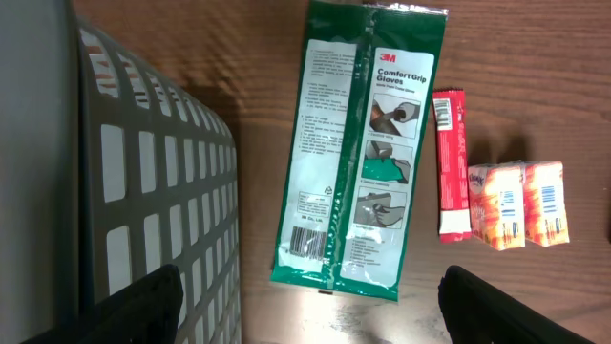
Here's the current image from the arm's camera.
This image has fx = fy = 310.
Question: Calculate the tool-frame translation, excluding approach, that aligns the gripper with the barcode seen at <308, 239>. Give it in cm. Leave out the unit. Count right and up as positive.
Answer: 0.1, -13.5

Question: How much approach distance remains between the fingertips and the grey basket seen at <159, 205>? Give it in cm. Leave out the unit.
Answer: 5.4

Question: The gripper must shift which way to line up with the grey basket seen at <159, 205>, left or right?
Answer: left

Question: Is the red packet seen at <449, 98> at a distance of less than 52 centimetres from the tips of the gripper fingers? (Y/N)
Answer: Y

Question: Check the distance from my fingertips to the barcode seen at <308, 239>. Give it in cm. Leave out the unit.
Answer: 23.5

